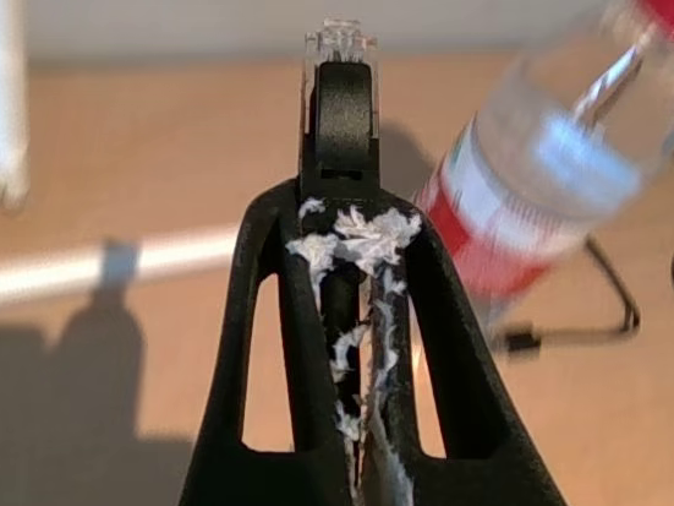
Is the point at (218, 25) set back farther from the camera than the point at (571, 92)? Yes.
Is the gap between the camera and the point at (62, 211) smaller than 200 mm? No.
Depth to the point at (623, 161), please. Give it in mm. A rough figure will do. 263 mm.
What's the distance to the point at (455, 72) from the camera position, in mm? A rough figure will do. 540 mm.
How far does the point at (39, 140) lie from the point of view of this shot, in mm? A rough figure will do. 417 mm.
